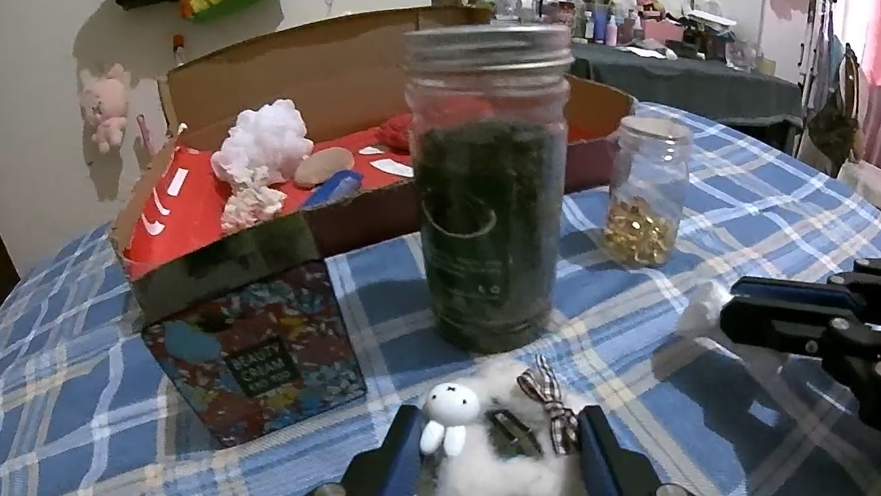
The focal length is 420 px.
the metal lid seen at (492, 46) → the small white plush seen at (451, 404) length ... 10.2 cm
the small white plush seen at (451, 404) width estimate ... 1.3 cm
the small white plush seen at (451, 404) end-to-end length ... 2.1 cm
the small white plush seen at (451, 404) observed depth ... 11.4 cm
